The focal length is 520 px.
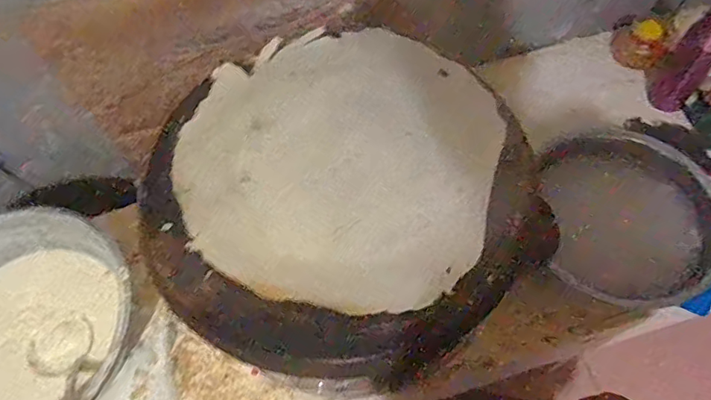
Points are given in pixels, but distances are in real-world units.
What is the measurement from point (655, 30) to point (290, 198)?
2.858ft

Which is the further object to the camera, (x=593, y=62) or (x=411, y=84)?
(x=593, y=62)

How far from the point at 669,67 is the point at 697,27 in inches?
3.91

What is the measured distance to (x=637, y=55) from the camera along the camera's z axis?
1129 mm

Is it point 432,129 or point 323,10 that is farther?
point 323,10

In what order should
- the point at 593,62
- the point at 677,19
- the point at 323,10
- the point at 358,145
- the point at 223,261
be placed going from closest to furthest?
the point at 223,261
the point at 358,145
the point at 323,10
the point at 677,19
the point at 593,62

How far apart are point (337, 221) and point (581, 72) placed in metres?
0.784

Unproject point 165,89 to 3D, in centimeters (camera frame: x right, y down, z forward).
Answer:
(-37.3, -21.5, 101.4)

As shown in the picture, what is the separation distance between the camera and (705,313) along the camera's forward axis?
0.902m

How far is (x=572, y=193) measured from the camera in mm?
985

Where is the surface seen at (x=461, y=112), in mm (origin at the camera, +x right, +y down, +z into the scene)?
(158, -130, 770)

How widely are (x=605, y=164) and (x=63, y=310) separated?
3.382ft

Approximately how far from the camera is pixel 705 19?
3.343ft

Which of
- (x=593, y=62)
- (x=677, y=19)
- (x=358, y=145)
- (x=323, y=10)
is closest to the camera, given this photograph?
(x=358, y=145)

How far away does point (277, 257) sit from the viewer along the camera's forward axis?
2.149 feet

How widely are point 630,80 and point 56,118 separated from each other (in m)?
1.209

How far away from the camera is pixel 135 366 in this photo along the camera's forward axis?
2.989 feet

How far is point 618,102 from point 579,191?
328 millimetres

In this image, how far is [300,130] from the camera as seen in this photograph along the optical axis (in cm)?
75.5

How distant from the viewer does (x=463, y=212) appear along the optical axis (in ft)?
2.389

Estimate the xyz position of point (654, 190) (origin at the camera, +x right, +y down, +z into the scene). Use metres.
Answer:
(0.551, -0.017, 0.954)

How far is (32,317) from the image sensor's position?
36.61 inches

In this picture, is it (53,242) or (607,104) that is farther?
(607,104)
